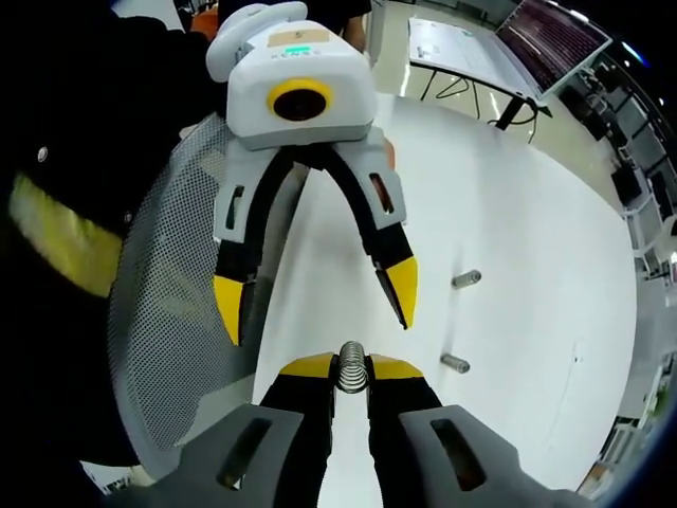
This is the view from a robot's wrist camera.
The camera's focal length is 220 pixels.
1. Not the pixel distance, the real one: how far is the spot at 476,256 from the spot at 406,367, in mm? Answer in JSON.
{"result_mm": 264}
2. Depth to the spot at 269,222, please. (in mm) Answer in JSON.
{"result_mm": 289}
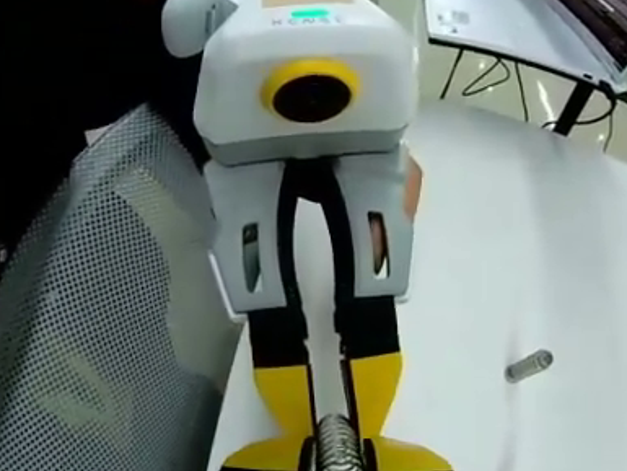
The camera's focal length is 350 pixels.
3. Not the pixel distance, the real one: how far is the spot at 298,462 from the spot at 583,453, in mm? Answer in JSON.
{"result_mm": 305}
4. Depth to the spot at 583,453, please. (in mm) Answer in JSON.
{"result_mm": 193}
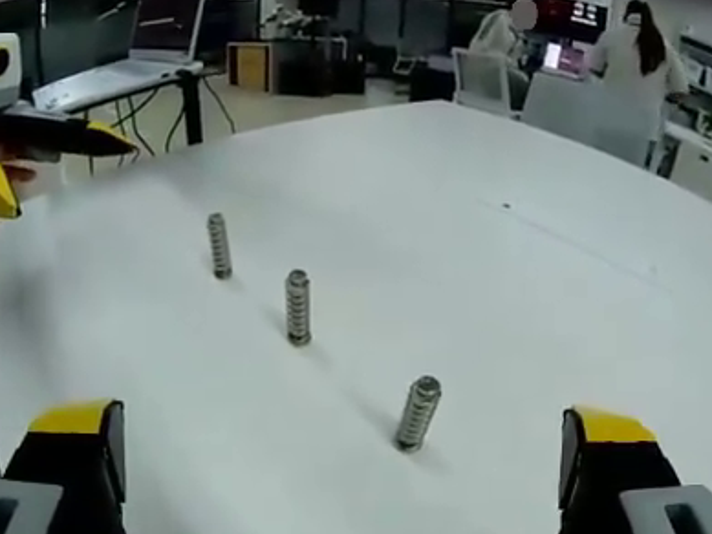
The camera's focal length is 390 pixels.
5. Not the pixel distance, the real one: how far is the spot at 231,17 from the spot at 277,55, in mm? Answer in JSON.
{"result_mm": 1343}
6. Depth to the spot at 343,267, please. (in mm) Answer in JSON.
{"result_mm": 354}
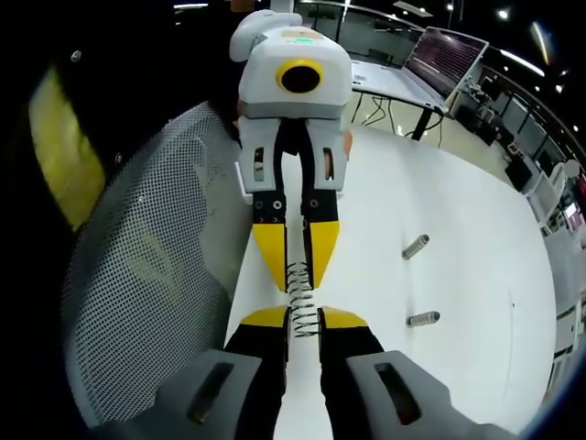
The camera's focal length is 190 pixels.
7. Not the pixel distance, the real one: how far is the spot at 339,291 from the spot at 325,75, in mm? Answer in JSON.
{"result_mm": 232}
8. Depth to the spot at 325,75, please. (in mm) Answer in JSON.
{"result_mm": 93}
